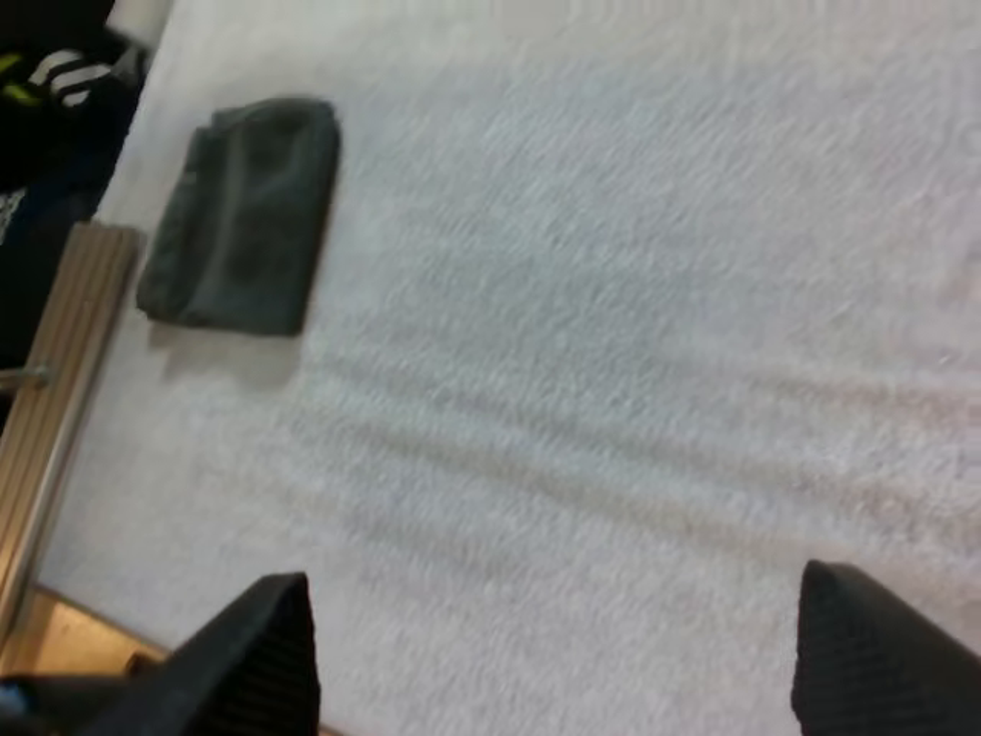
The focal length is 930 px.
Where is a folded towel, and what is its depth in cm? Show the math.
Position in the image: (247, 215)
Opposite edges: (215, 328), (267, 99)
Size in pixels = sqrt((267 - 215)**2 + (328 - 99)**2) = 235 px
Real size ~ 15.2 cm
Distance from the camera = focal length * real size / size in pixels = 930 * 15.2 / 235 = 60.2 cm
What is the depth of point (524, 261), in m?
0.496
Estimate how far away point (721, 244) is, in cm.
43.3
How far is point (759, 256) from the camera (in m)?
0.421
